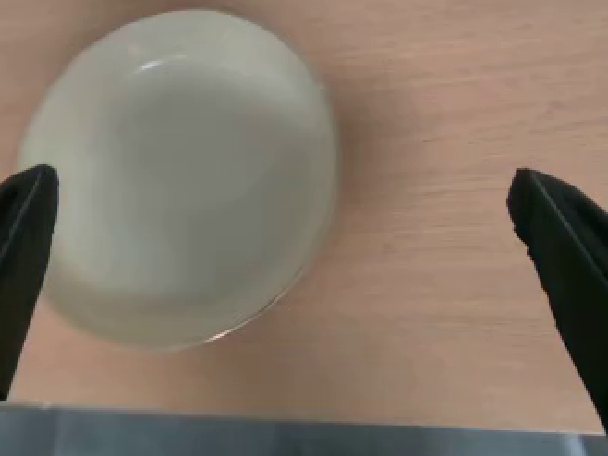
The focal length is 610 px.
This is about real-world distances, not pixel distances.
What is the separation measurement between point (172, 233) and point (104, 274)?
35 mm

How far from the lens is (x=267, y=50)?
0.26 meters

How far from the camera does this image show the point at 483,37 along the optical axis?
0.850 feet

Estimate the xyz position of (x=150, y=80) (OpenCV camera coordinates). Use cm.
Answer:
(-7.3, -7.1, 28.0)

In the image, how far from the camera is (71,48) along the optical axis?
0.31m

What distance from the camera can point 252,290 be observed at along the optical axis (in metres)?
0.24

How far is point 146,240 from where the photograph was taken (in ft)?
0.87

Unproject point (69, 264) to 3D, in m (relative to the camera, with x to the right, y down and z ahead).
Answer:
(-0.101, 0.016, 0.252)

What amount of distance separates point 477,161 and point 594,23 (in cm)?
7.3

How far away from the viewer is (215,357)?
0.26 metres

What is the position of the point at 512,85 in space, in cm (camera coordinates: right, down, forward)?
(8.5, -5.8, 25.4)

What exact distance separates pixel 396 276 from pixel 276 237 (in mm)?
51

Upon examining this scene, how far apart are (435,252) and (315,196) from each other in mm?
53

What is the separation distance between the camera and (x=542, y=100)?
25.0cm

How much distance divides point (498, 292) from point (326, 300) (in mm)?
67

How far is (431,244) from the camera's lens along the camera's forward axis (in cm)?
25.2

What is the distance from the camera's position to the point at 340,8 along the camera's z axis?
275 mm

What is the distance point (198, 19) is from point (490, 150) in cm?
13.7
